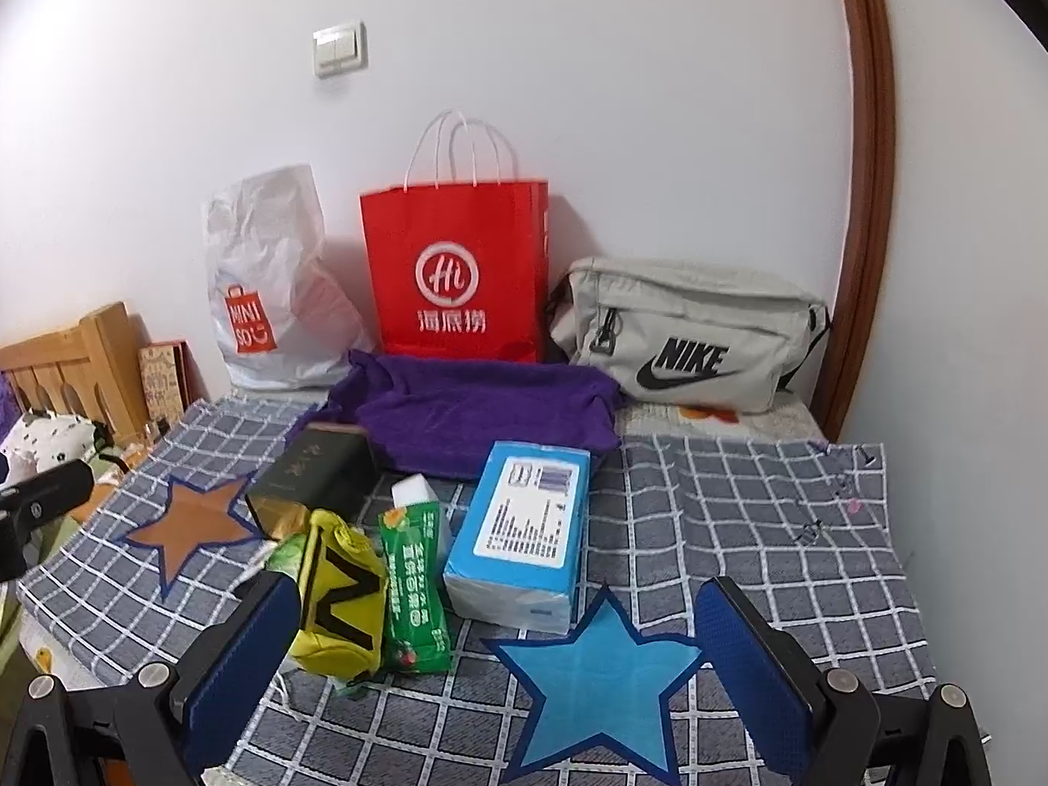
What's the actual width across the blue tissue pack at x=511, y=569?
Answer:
about 9.1 cm
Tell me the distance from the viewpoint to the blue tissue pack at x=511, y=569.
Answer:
about 31.2 cm
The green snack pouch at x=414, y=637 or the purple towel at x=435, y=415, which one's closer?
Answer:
the green snack pouch
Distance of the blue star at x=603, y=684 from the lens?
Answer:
about 28.0 cm
